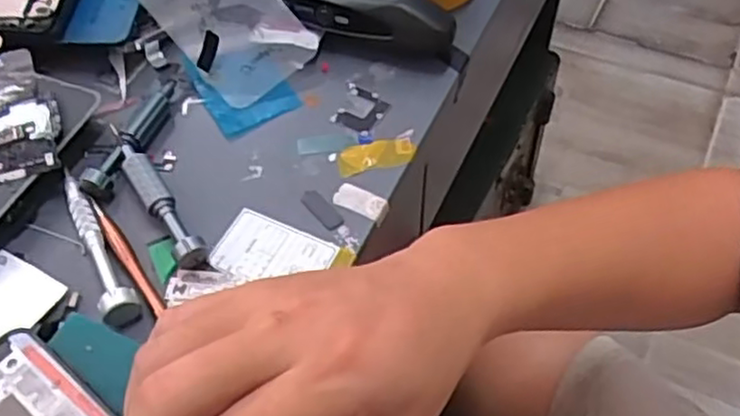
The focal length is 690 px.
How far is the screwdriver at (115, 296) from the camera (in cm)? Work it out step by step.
Edges: (64, 168), (122, 328)
Real size across the line of sight ~ 8.9 cm
Size in the image = sqrt((122 - 64)**2 + (328 - 168)**2) = 170 px
Distance = focal length * real size / size in the image = 690 * 8.9 / 170 = 36.1 cm
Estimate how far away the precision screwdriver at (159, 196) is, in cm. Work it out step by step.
Edges: (113, 125), (198, 268)
Real size across the line of sight ~ 9.0 cm
Size in the image = sqrt((198 - 113)**2 + (268 - 125)**2) = 166 px
Distance = focal length * real size / size in the image = 690 * 9.0 / 166 = 37.4 cm
